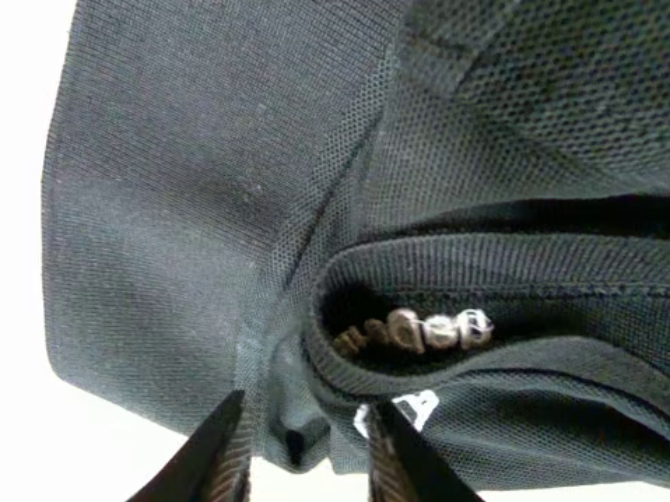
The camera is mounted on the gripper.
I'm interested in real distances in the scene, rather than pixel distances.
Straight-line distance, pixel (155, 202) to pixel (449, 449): 10 centimeters.
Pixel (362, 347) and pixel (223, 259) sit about 4 centimeters from each other.
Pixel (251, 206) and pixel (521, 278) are 6 centimeters apart.
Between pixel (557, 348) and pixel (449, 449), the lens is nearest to pixel (557, 348).
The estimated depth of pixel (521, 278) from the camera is 9 centimeters.
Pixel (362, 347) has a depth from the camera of 10 centimeters.
